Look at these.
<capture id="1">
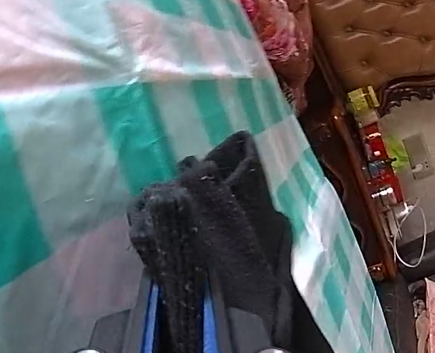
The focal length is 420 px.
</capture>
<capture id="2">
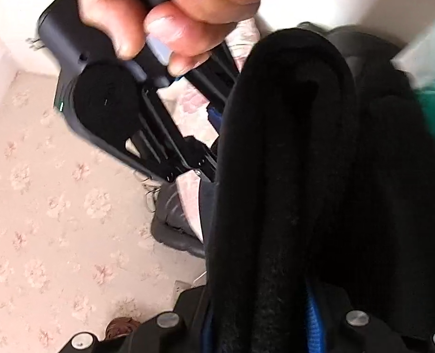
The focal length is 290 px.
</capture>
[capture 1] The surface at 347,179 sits 1195 mm from the camera.
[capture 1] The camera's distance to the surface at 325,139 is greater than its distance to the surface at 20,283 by 1059 mm.
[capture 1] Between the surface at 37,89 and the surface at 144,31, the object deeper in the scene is the surface at 144,31.
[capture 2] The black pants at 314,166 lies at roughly 94 mm from the camera.
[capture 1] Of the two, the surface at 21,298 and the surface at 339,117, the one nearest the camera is the surface at 21,298.
